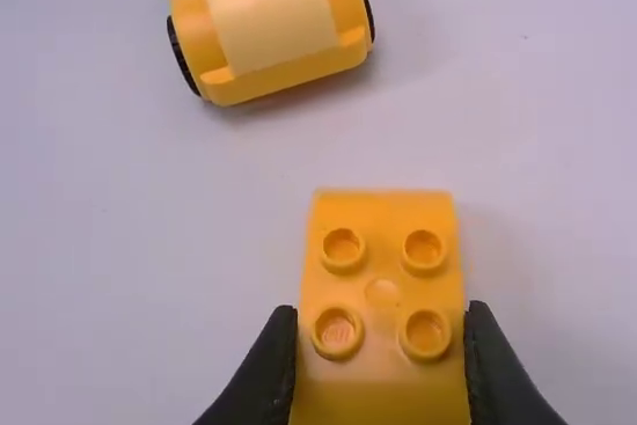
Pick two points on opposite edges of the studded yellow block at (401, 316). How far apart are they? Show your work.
Real span ~ 3.1 cm
Endpoints: (299, 316), (462, 316)
Span in pixels = 462 - 299 = 163 px
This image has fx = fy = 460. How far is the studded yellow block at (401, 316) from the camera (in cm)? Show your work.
Depth = focal length * real span / span in pixels = 460 * 3.1 / 163 = 8.7 cm
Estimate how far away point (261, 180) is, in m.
0.132
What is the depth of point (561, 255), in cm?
11.2
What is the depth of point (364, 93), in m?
0.149
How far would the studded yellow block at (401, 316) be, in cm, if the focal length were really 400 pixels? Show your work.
Depth = focal length * real span / span in pixels = 400 * 3.1 / 163 = 7.6 cm
